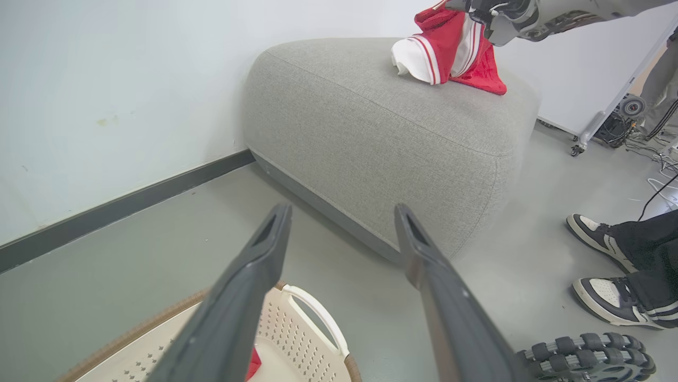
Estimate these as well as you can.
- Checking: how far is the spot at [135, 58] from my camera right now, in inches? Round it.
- 15 in
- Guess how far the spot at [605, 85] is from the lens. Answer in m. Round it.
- 1.20 m
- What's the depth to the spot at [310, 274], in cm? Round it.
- 51 cm
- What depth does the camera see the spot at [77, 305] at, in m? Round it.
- 0.37 m
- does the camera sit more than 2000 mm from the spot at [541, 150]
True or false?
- false
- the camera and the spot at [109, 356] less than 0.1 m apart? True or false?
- false
